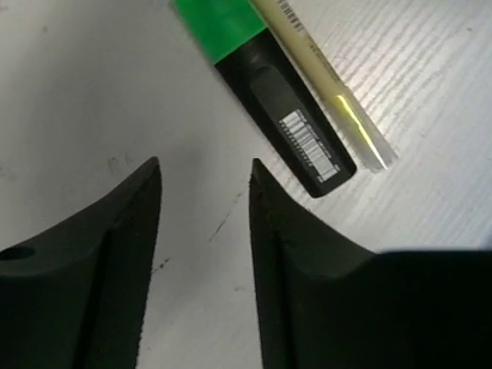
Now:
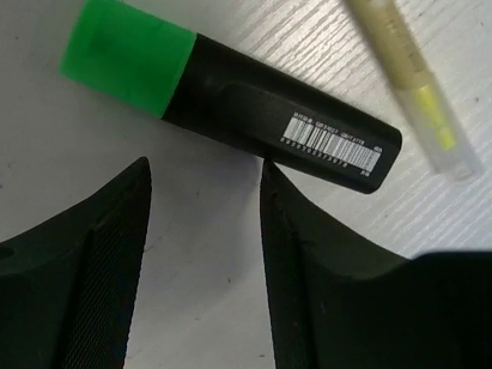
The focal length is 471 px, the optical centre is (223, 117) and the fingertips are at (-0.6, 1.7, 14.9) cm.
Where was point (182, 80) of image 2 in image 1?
[237, 50]
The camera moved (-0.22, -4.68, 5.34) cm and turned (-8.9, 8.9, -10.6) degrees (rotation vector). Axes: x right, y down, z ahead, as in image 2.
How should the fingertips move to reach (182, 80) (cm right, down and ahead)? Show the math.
Match in image 1: (237, 50)
Lens distortion: small
Corrected for the turn = (237, 50) rotated by (8.9, -8.9, 10.6) degrees = (183, -30)
Disparity in y = -30 - 80 = -110 px
Pixels from centre = -30 - 117 = -147 px
Depth = (focal length * move down - pixels from centre * move ahead) / disparity = (471 * (-4.68) - (-147) * 5.34) / (-110) = (-2204.28 - (-784.98)) / (-110) = -1419.3 / (-110) = 12.9 cm
Right of the camera = (x - centre x) * depth / focal length = (182 - 223) * 12.9 / 471 = -1.1 cm
Down from the camera = (y - centre y) * depth / focal length = (80 - 117) * 12.9 / 471 = -1.0 cm
Offset = (right, down, depth) - fingertips = (-1.1, -1.0, 12.9) - (-0.6, 1.7, 14.9) = (-0.5, -2.7, -2.0) cm
Would the fingertips close on that exact spot? no
